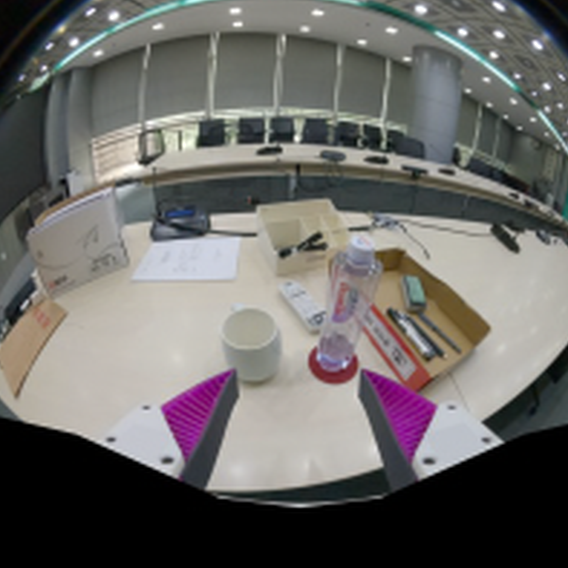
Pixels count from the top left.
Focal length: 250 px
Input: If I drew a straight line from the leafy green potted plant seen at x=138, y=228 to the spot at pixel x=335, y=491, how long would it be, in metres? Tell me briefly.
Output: I can't answer that: there isn't a leafy green potted plant in the photo.
